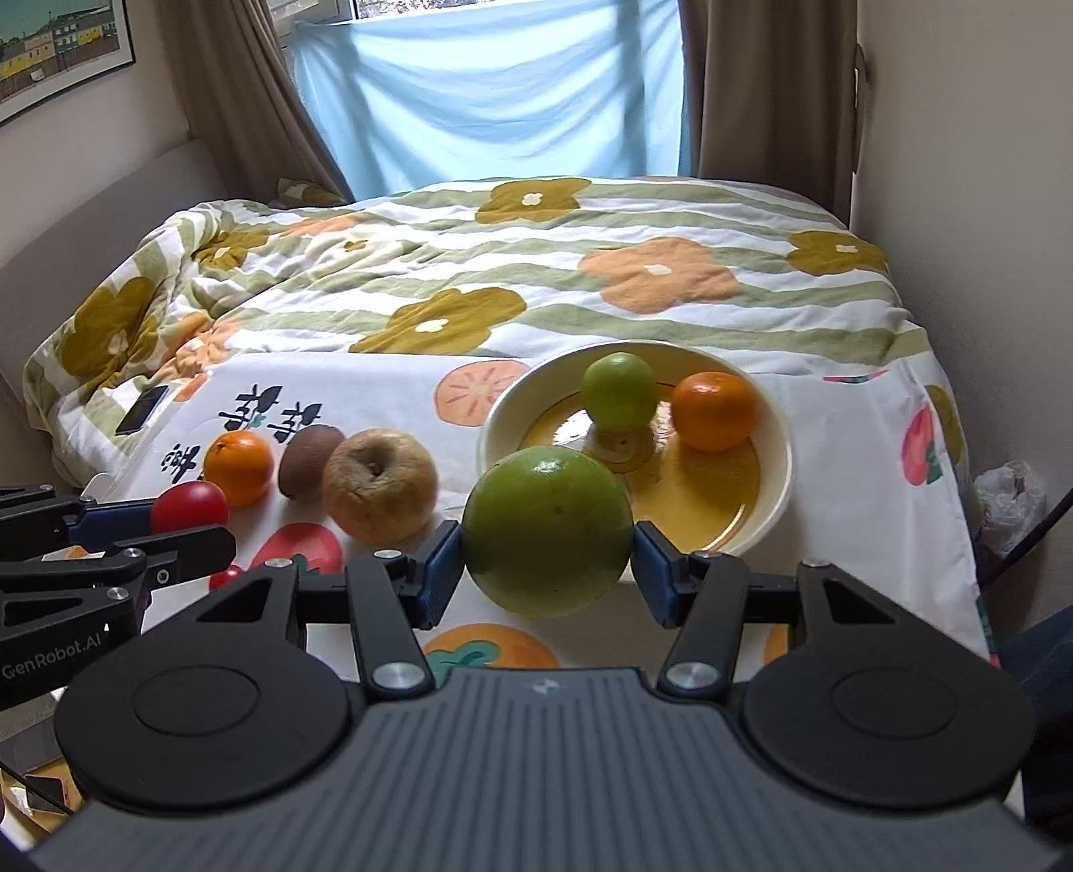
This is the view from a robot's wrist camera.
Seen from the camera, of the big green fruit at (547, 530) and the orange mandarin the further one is the orange mandarin.
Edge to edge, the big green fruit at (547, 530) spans 4.4 centimetres.
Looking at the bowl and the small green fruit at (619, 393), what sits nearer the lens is the bowl.
